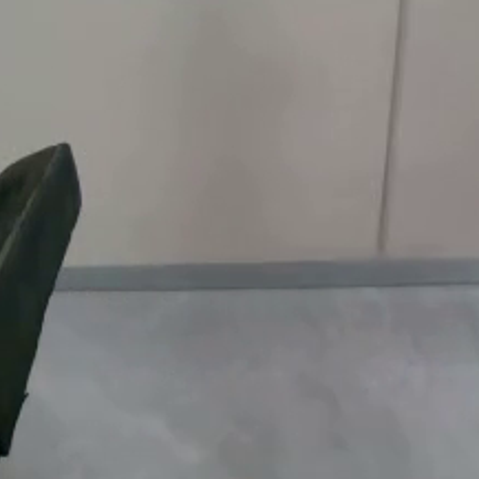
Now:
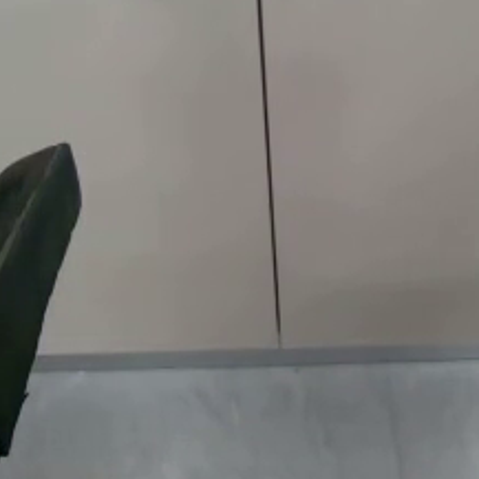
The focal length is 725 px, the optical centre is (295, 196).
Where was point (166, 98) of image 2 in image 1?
[324, 9]
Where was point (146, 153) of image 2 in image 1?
[298, 61]
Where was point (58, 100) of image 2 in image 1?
[232, 10]
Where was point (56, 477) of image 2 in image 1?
[176, 375]
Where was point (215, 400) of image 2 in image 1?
[314, 312]
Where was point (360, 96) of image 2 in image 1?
out of view
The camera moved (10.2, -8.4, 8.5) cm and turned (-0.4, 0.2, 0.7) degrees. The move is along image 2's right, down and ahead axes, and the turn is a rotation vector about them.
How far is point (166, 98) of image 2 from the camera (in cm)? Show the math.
Same point in image 1: (324, 9)
Lens distortion: small
Without the rotation = (324, 9) rotated by (0.4, -0.2, -0.7) degrees = (319, 3)
Shift in x = 319 - 166 = 153 px
Pixels from centre = 319 - 295 = 24 px
Depth = (focal length × move right - pixels from centre × move ahead) / shift = (725 × 10.2 - 24 × 8.5) / 153 = (7395 - 204) / 153 = 7191 / 153 = 47.0 cm
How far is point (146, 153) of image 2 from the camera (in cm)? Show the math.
Same point in image 1: (298, 61)
Lens distortion: small
Without the rotation = (298, 61) rotated by (0.4, -0.2, -0.7) degrees = (294, 56)
Shift in x = 294 - 146 = 148 px
Pixels from centre = 294 - 295 = -1 px
Depth = (focal length × move right - pixels from centre × move ahead) / shift = (725 × 10.2 - (-1) × 8.5) / 148 = (7395 - (-8.5)) / 148 = 7403.5 / 148 = 50.0 cm
